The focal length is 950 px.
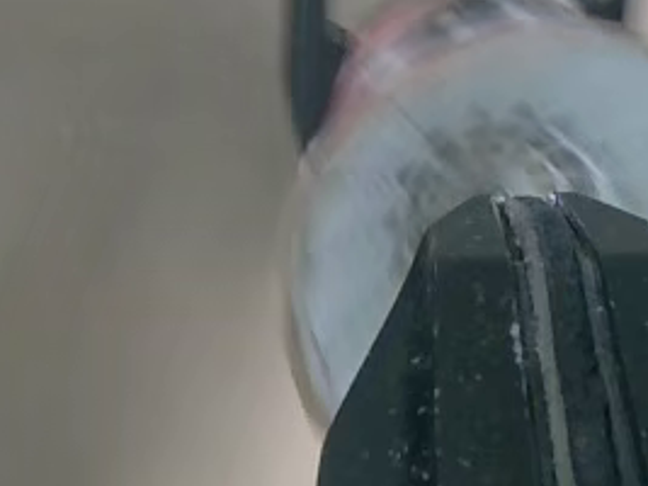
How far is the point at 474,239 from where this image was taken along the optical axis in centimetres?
7.7

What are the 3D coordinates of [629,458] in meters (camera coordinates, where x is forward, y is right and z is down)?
(0.060, 0.019, 0.014)

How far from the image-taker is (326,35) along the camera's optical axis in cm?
20.1

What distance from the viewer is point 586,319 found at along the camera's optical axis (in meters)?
0.069

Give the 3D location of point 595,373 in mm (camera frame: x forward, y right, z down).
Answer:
(65, 19, 9)

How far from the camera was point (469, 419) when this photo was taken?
0.062m

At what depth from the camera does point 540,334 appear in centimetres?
6.8

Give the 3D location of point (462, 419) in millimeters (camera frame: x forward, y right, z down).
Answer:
(62, 9, 11)

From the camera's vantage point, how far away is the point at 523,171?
0.400 ft

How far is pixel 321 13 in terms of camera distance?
19.9 centimetres

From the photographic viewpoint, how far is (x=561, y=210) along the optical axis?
0.271 feet

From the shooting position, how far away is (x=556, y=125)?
120mm

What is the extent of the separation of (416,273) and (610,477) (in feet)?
0.076
